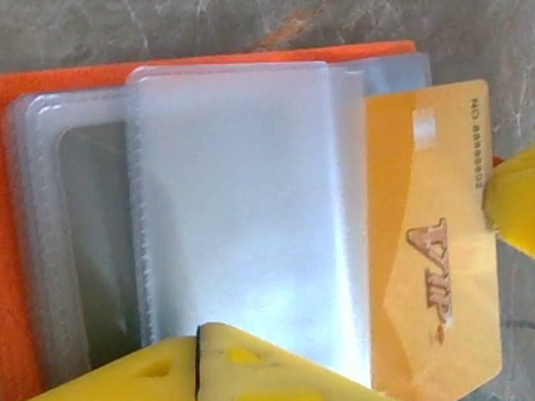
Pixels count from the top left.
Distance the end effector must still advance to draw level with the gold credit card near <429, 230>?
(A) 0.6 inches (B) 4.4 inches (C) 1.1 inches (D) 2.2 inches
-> (D)
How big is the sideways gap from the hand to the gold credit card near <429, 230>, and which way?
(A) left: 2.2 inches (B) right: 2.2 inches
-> (B)
